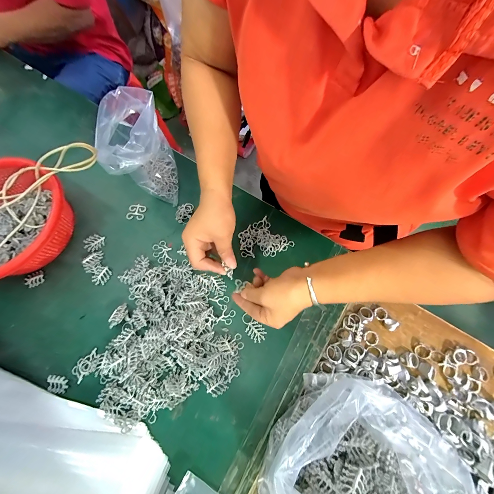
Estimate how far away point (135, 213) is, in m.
0.461
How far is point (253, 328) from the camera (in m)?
0.381
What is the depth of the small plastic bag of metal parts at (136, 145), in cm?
43.0
